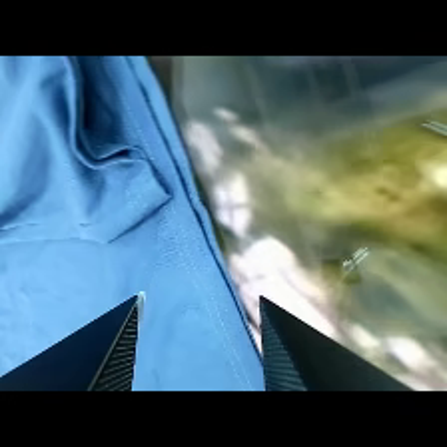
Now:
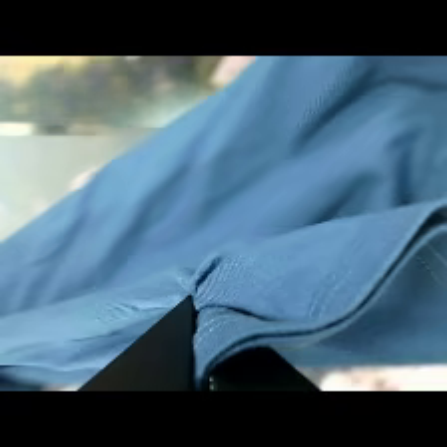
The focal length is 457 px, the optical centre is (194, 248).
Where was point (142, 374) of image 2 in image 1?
on the gripper
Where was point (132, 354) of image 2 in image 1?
on the gripper
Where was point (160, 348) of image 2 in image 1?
on the gripper
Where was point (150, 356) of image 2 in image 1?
on the gripper
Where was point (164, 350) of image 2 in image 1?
on the gripper
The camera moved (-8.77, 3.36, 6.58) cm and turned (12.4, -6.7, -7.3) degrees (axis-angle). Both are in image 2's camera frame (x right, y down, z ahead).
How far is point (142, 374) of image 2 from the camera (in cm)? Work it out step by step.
In image 1: it moves with the camera, so can't triangulate
Depth by eye ≈ 12.9 cm
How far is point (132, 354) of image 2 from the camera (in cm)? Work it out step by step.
In image 1: it moves with the camera, so can't triangulate
Depth by eye ≈ 13.8 cm
